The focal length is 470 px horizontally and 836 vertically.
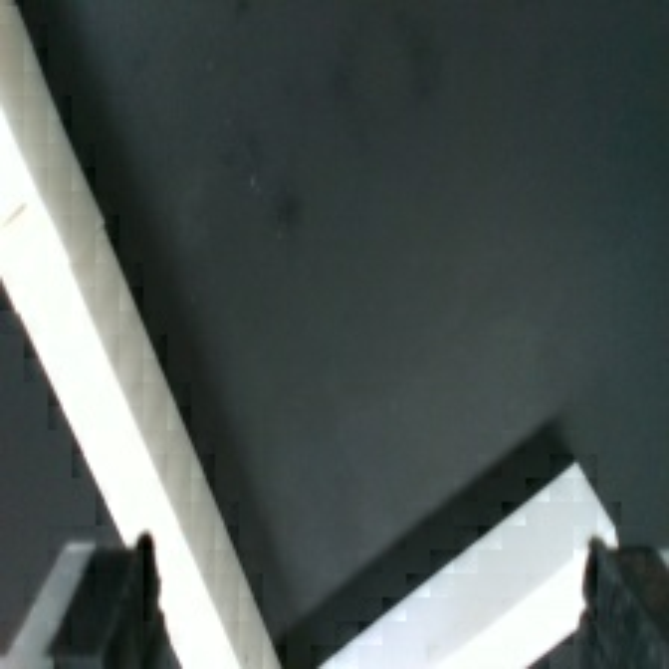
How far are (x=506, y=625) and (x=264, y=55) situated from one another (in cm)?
16.5

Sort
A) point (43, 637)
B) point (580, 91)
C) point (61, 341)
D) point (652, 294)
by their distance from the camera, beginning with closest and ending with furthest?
point (43, 637)
point (61, 341)
point (580, 91)
point (652, 294)

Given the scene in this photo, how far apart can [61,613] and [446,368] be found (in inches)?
6.52

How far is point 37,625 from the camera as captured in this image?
6.7 cm

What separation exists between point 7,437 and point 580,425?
9.91 inches

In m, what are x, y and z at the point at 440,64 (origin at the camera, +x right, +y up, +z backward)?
(0.039, 0.057, -0.181)

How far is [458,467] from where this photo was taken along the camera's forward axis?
0.720 feet

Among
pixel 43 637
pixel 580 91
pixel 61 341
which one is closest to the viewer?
pixel 43 637

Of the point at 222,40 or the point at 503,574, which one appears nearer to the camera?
the point at 222,40

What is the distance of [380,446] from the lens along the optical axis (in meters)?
0.213

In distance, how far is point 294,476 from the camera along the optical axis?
213mm

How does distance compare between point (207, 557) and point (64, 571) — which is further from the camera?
point (207, 557)

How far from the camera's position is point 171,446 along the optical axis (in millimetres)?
187

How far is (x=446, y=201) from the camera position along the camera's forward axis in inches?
7.59

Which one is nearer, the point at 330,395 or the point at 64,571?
the point at 64,571

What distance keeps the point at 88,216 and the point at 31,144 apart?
0.024 meters

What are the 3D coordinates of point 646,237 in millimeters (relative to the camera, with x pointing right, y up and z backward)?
(132, 22, -203)

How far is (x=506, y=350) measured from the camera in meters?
0.209

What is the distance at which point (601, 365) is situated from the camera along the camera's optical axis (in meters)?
0.215

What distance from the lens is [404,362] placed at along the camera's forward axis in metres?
0.206

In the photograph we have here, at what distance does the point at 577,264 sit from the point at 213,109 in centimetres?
15.5

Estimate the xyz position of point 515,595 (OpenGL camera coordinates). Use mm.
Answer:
(76, -65, -205)

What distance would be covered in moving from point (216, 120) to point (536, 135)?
126mm
